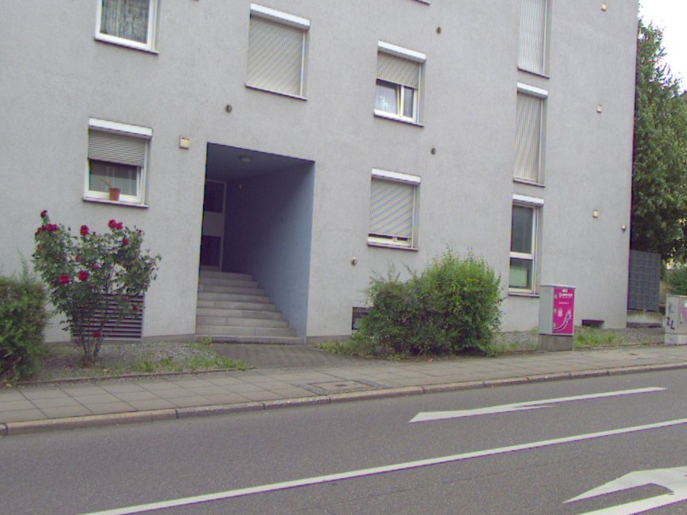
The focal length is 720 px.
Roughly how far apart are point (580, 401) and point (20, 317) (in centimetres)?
717

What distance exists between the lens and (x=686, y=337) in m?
17.7

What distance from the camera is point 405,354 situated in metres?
12.9

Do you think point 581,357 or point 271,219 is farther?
point 271,219

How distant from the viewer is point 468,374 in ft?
36.6

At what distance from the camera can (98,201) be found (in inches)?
485

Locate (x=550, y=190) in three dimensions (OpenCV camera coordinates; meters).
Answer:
(5.36, -1.68, 19.47)

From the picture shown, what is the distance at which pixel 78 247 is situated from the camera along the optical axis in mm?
10040

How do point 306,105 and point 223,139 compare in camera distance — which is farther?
point 306,105

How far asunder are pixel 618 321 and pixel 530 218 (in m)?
4.23

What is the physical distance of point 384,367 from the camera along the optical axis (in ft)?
37.6

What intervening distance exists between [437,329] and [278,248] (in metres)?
4.14

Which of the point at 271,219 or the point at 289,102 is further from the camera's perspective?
the point at 271,219

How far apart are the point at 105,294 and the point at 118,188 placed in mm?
1848

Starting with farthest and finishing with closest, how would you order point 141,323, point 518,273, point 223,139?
point 518,273, point 223,139, point 141,323

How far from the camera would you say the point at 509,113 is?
18.6 m

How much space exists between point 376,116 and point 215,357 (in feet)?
23.1

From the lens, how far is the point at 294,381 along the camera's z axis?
9.89m

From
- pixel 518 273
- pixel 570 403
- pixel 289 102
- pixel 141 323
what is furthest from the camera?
pixel 518 273

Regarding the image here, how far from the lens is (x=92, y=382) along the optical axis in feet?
29.6

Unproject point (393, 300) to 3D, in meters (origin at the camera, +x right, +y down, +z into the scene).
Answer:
(0.86, 0.75, 13.08)

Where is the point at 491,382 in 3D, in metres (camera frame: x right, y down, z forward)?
(2.14, 1.76, 10.82)

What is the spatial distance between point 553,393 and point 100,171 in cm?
826
